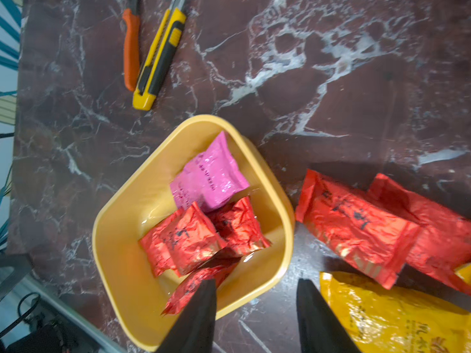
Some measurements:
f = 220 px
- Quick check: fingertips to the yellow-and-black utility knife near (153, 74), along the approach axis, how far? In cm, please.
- 24.9 centimetres.
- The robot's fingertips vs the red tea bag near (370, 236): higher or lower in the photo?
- Lower.
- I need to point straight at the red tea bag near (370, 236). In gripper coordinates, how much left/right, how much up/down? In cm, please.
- 9.4 centimetres to the right / 3.8 centimetres down.
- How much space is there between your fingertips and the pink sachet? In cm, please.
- 12.9 centimetres.
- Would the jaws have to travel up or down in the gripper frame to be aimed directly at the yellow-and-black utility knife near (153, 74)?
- Up.
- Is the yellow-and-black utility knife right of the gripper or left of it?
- Left.
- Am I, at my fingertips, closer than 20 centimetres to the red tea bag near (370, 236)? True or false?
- True.
